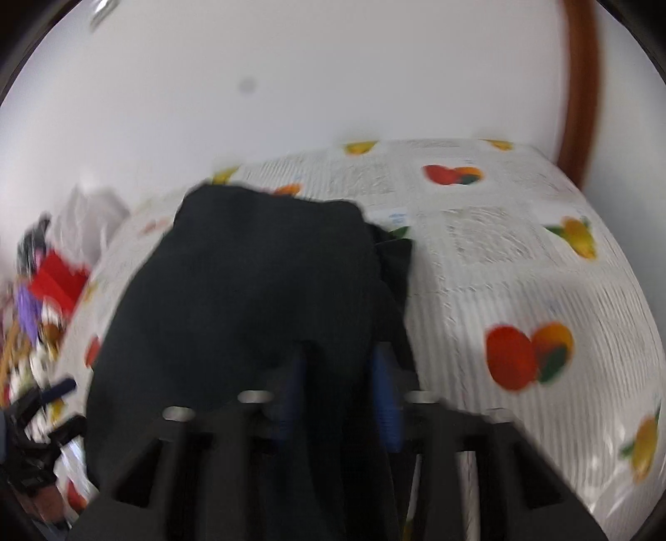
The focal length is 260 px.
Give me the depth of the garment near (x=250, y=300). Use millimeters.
133 mm
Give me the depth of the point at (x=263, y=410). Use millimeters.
70 mm
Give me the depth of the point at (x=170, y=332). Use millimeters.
133 mm
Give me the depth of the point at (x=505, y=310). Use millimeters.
173 mm
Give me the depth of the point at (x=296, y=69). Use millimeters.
288 mm
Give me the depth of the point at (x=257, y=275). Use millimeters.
140 mm
